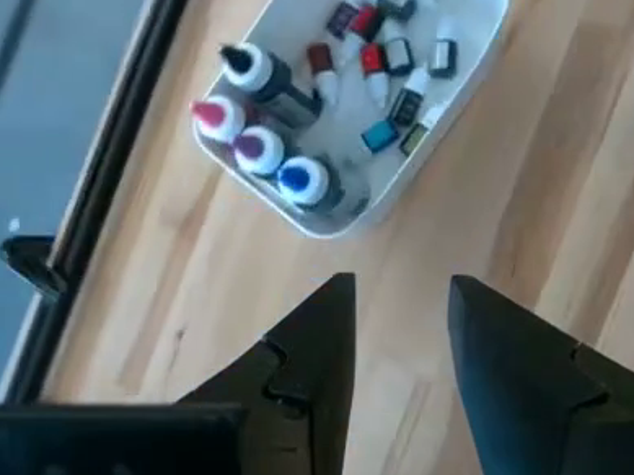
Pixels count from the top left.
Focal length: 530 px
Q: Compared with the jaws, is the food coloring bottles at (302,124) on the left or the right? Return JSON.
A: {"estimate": "left"}
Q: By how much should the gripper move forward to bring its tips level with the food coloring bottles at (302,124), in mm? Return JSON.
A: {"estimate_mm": 313}
